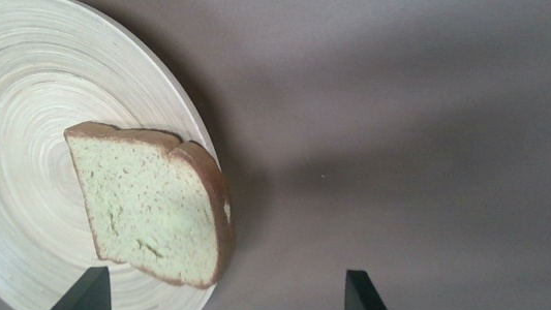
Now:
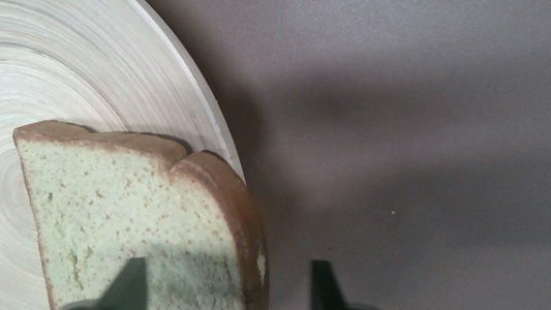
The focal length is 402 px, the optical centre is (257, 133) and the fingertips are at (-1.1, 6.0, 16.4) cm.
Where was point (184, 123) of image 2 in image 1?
[177, 122]
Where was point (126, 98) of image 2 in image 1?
[139, 106]
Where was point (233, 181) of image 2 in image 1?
[207, 159]
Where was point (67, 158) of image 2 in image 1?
[102, 148]
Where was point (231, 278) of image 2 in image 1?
[209, 218]
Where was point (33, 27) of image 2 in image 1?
[73, 60]
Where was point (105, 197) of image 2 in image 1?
[129, 173]
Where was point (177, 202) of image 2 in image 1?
[174, 173]
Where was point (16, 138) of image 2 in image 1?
[66, 136]
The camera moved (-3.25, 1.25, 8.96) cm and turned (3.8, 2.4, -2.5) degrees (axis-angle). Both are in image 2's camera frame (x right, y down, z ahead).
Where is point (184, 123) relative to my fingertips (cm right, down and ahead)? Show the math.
In image 1: (177, 122)
Lens distortion: small
Without the rotation = (177, 122) rotated by (-3.8, -2.4, 2.5) degrees = (159, 145)
Parallax in x = 159 - 184 = -25 px
Pixels from centre = 159 - 257 = -98 px
Depth = (focal length * move right - pixels from centre * move ahead) / parallax = (402 * (-3.25) - (-98) * 8.96) / (-25) = (-1306.5 - (-878.08)) / (-25) = -428.42 / (-25) = 17.1 cm
Right of the camera = (x - centre x) * depth / focal length = (184 - 257) * 17.1 / 402 = -3.1 cm
Down from the camera = (y - centre y) * depth / focal length = (123 - 133) * 17.1 / 402 = -0.4 cm
Offset = (right, down, depth) - fingertips = (-3.1, -0.4, 17.1) - (-1.1, 6.0, 16.4) = (-2.0, -6.4, 0.7) cm
Is that point where the fingertips would close? no
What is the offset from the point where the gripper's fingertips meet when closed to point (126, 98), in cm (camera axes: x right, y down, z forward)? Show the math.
In image 1: (139, 106)
Lens distortion: small
Without the rotation = (139, 106) rotated by (-3.8, -2.4, 2.5) degrees = (122, 127)
Parallax in y = 127 - 98 = 29 px
Pixels from centre = 127 - 133 = -6 px
Depth = (focal length * move down - pixels from centre * move ahead) / parallax = (402 * 1.25 - (-6) * 8.96) / 29 = (502.5 - (-53.76)) / 29 = 556.26 / 29 = 19.2 cm
Right of the camera = (x - centre x) * depth / focal length = (126 - 257) * 19.2 / 402 = -6.3 cm
Down from the camera = (y - centre y) * depth / focal length = (98 - 133) * 19.2 / 402 = -1.7 cm
Offset = (right, down, depth) - fingertips = (-6.3, -1.7, 19.2) - (-1.1, 6.0, 16.4) = (-5.2, -7.7, 2.8) cm
Is that point where the fingertips would close? no
